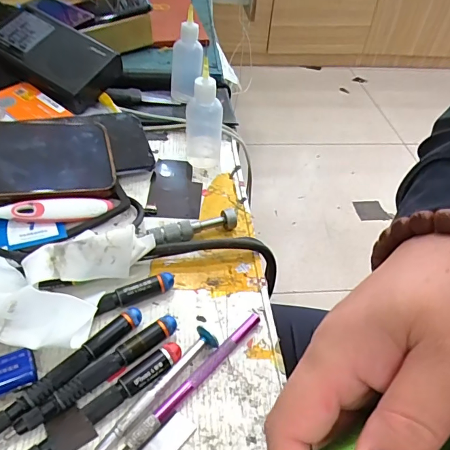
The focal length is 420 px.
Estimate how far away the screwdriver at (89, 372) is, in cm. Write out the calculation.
Edge pixels: (14, 429), (175, 320)
Real span parallel to the image plane ≈ 11.8 cm
Apparent span = √((175 - 14)² + (429 - 320)²) = 194 px
Depth = focal length × real span / apparent span = 420 × 11.8 / 194 = 25.5 cm
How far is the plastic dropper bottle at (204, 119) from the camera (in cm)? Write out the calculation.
Edge pixels: (204, 57), (204, 169)
Real span parallel to the image plane ≈ 10.7 cm
Apparent span = 169 - 57 = 112 px
Depth = focal length × real span / apparent span = 420 × 10.7 / 112 = 40.1 cm
